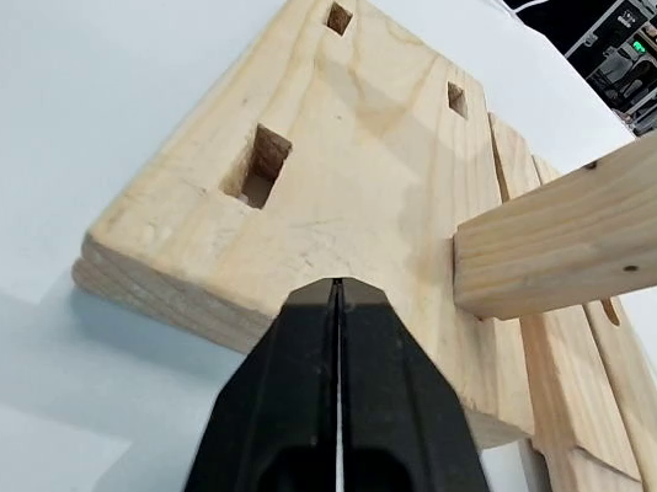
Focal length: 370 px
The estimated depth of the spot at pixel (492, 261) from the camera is 120 millimetres.
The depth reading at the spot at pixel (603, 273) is 104 millimetres.
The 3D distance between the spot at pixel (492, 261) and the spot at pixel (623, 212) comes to 36 millimetres.
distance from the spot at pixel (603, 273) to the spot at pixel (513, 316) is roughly 28 millimetres
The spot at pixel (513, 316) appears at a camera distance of 121 millimetres.
